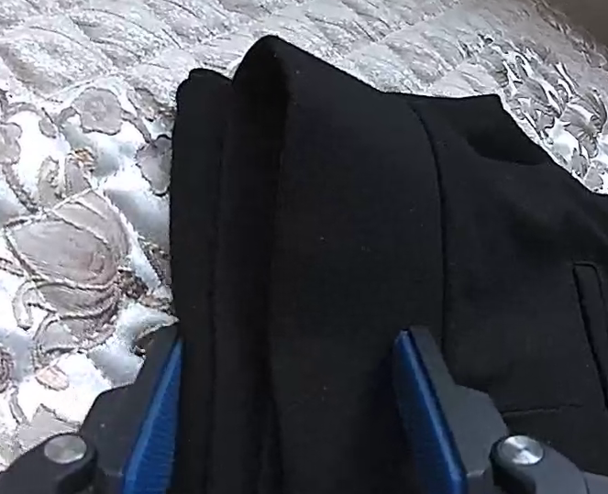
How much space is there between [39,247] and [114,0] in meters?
0.100

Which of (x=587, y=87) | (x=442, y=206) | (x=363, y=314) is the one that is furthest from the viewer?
(x=587, y=87)

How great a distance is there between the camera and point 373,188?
139 millimetres

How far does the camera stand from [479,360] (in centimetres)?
14.3

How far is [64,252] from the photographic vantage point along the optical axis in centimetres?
12.1

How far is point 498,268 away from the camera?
16.1 centimetres

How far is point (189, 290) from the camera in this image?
0.125 meters

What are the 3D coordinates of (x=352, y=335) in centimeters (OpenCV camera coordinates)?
(1.1, 2.0, 12.4)

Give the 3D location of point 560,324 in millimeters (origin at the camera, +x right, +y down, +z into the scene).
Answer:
(81, 26, 167)

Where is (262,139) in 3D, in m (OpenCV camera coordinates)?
(-0.010, -0.027, 0.142)

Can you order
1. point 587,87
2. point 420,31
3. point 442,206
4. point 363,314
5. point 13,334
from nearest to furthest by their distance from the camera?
point 13,334 → point 363,314 → point 442,206 → point 420,31 → point 587,87

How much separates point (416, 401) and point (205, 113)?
0.094 m

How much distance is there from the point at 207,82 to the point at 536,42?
30.1 cm

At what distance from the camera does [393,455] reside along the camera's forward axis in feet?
0.378

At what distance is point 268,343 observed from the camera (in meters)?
0.118

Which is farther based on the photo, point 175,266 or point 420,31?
point 420,31

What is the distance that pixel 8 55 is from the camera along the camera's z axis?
0.453 ft

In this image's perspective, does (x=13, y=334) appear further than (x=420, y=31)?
No

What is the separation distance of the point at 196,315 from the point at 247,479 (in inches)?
1.46

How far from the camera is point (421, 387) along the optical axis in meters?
0.100

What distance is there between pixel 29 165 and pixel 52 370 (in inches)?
2.02

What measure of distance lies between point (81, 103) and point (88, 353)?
7.0cm
